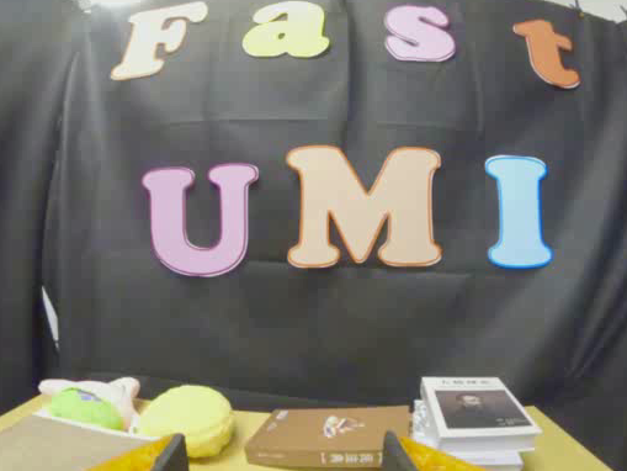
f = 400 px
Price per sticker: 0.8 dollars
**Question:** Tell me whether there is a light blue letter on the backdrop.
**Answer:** Yes, there is a light blue letter on the backdrop.

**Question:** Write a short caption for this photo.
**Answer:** Colorful cut-out letters hang on a black cloth above a table with books and soft toys.

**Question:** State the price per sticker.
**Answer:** 0.8 dollars

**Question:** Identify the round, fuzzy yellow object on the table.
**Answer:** It looks like a yellow plush toy or cushion.

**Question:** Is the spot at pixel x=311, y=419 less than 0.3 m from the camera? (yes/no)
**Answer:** No.

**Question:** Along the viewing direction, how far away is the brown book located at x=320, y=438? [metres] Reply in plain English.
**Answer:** The depth is 0.575 m.

